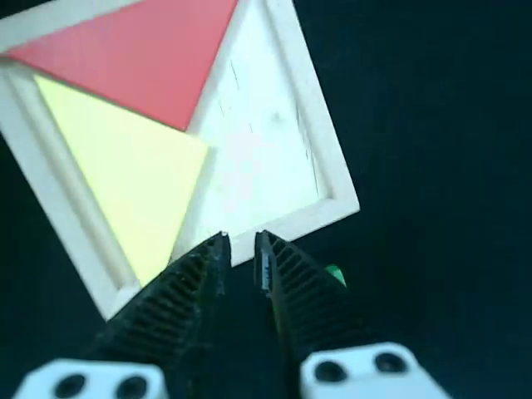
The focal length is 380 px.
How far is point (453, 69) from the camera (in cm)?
18.1
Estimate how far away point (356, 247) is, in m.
0.187
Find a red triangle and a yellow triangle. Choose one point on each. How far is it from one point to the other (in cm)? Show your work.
Red triangle: pixel (143, 56), depth ≈ 14.3 cm
Yellow triangle: pixel (139, 165), depth ≈ 15.5 cm
Gap across the image ≈ 4.1 cm
Depth gap = 15.5 - 14.3 = 1.2 cm
Distance = √(gap across the image² + depth gap²) = √(4.1² + 1.2²) = 4.3 cm
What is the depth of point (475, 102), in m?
0.187
